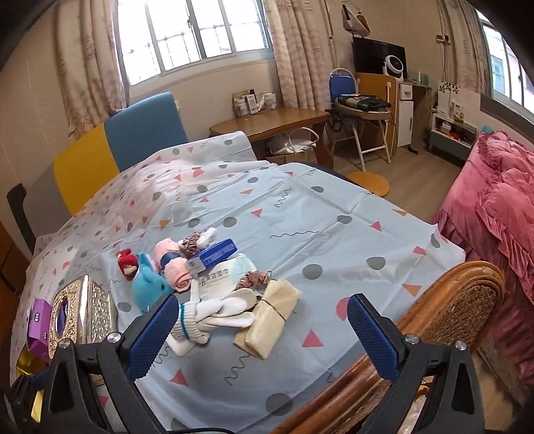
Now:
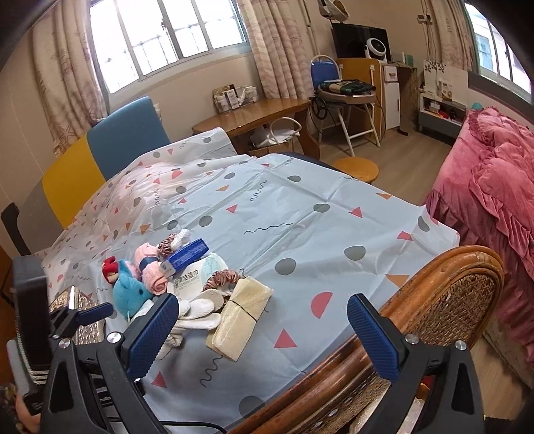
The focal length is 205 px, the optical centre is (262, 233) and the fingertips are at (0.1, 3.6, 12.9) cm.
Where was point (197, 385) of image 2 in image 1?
[222, 383]
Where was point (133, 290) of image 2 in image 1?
[156, 285]
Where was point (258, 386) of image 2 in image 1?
[286, 384]
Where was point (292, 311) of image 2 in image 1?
[318, 313]
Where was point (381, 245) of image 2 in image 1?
[398, 258]
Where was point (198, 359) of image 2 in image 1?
[223, 356]
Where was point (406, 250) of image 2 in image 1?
[420, 264]
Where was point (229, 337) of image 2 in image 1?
[263, 335]
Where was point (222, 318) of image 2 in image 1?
[255, 317]
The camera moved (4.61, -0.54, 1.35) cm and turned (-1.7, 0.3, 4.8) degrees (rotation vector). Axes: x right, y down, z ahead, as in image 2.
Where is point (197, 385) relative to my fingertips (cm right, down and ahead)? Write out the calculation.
Same point in image 1: (222, 383)
Lens distortion: too large to triangulate
Depth by eye ≈ 19.7 cm
Right of the camera ≈ -8.1 cm
Down from the camera ≈ 19.1 cm
From the fingertips = (right, down, depth) − fingertips = (-8.1, 19.1, 19.7) − (0.1, 3.6, 12.9) = (-8.2, 15.5, 6.8) cm
Between the fingers? no
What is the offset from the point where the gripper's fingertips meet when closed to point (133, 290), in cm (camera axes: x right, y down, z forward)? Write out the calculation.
Same point in image 1: (156, 285)
Lens distortion: too large to triangulate
Depth by eye ≈ 27.5 cm
Right of the camera ≈ -20.7 cm
Down from the camera ≈ 9.2 cm
From the fingertips = (right, down, depth) − fingertips = (-20.7, 9.2, 27.5) − (0.1, 3.6, 12.9) = (-20.8, 5.6, 14.6) cm
Between the fingers? no
